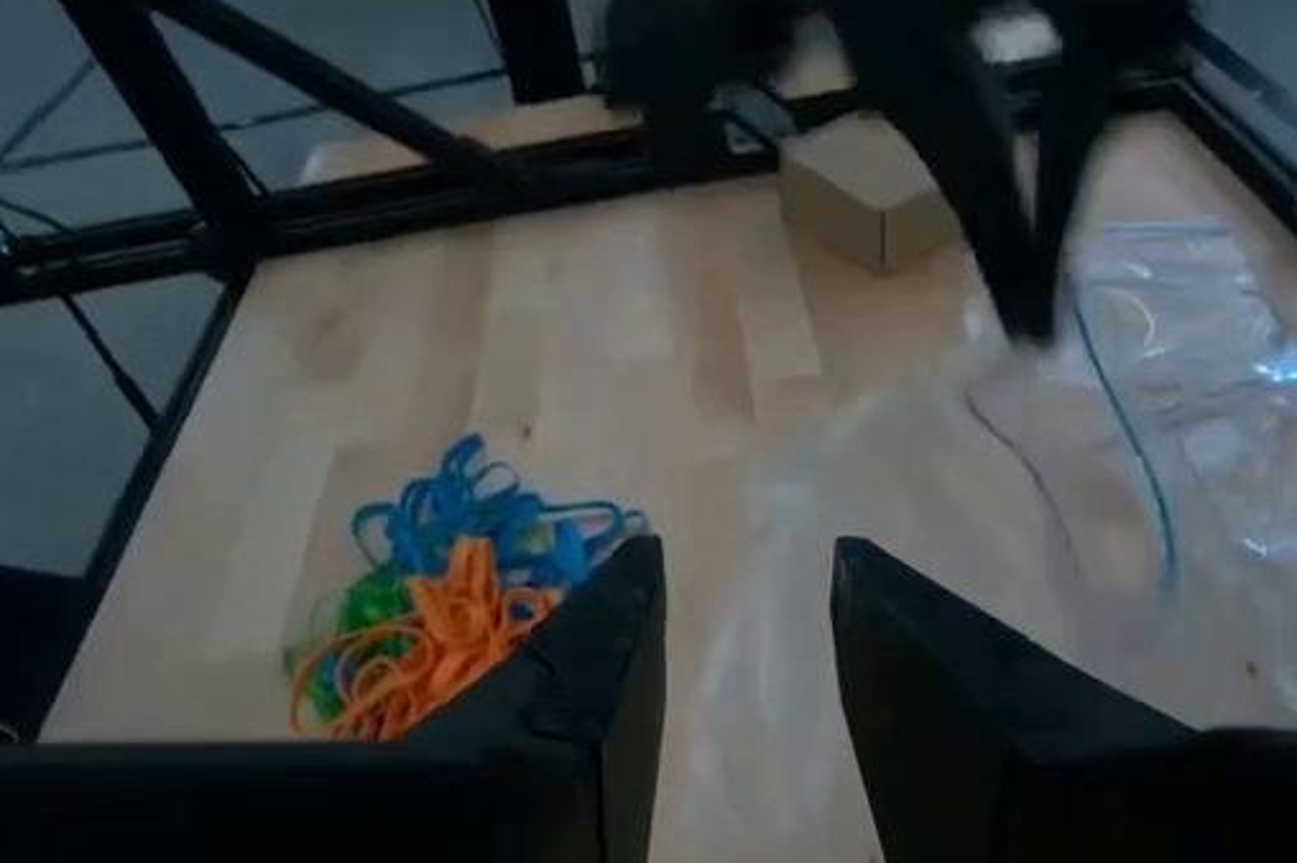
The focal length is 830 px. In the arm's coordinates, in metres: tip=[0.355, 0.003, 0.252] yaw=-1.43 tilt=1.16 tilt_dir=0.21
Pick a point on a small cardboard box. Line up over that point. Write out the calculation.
Small cardboard box: pixel (861, 197)
Going straight down, the gripper lands: below the picture
Error right in the picture ≈ 0.085 m
Error up in the picture ≈ 0.398 m
Picture right, in the arm's axes = (cos(yaw), sin(yaw)) = (cos(-1.43), sin(-1.43)) = (0.140, -0.990)
Picture up, in the arm's axes = (-sin(yaw), cos(yaw)) = (0.990, 0.140)
Move = error right × picture right + error up × picture up = 0.085 × (0.140, -0.990) + 0.398 × (0.990, 0.140) = (0.406, -0.028) m
Target = tip + move = (0.355, 0.003) + (0.406, -0.028) = (0.761, -0.025) m
Length of the move = √(0.406² + (-0.028)²) = 0.407 m
Lined up to begin with (within 0.02 m)? 0.407 ≥ 0.02, so no
